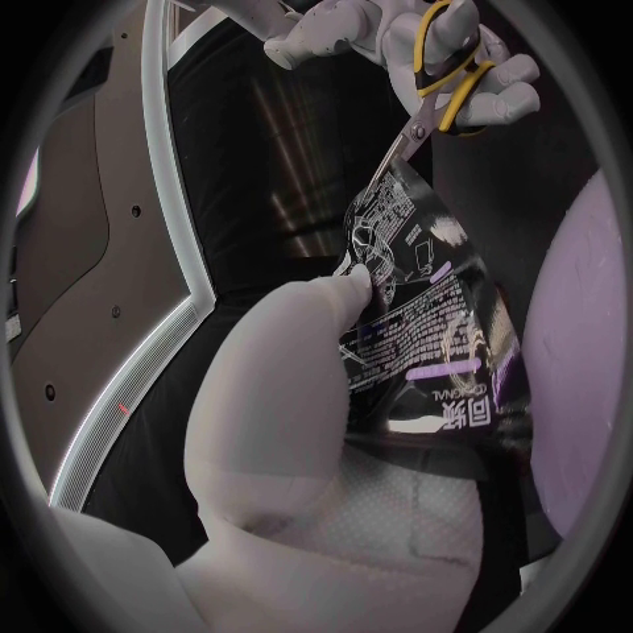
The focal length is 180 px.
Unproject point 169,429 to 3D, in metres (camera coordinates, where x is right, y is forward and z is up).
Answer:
(-0.760, 0.658, -0.463)

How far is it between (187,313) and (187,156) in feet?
3.272

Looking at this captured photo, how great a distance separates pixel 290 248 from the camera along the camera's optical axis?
1237 millimetres

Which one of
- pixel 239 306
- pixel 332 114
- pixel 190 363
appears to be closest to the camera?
pixel 332 114

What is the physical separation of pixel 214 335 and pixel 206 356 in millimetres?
201

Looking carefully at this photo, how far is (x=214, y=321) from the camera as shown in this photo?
4.543 ft

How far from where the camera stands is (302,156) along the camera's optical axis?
36.39 inches

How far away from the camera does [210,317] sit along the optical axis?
1.445 meters

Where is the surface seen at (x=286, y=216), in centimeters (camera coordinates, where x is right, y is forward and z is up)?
(-21.1, 112.6, 53.5)

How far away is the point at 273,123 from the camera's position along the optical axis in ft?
2.741

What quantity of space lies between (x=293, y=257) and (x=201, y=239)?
83.4cm

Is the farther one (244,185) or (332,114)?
(244,185)

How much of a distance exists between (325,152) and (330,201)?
24.5 cm

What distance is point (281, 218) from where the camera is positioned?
1134 mm

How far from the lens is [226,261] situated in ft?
4.446

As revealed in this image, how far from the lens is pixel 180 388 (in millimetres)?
864

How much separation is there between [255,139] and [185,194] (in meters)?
0.691

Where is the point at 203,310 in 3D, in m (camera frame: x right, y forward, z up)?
(-1.012, 1.398, 0.040)

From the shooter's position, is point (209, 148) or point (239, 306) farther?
point (239, 306)

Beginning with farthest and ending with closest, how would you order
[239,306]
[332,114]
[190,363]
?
1. [239,306]
2. [190,363]
3. [332,114]

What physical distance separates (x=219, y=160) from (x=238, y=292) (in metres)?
0.876

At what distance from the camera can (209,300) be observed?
4.754 ft

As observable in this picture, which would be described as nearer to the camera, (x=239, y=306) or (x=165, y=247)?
(x=165, y=247)
